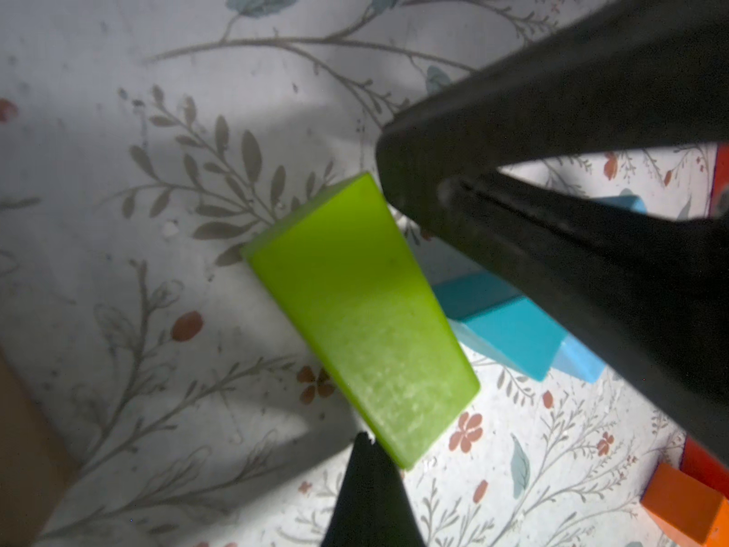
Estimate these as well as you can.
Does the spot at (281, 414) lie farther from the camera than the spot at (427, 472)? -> no
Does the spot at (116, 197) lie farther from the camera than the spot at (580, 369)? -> no
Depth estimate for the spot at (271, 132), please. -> 7.8 cm
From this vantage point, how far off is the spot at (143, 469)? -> 7.5 cm
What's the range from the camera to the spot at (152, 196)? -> 6.9 cm
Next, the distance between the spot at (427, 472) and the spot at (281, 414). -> 6.2 cm
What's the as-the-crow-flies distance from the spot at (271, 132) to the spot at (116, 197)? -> 3.7 cm
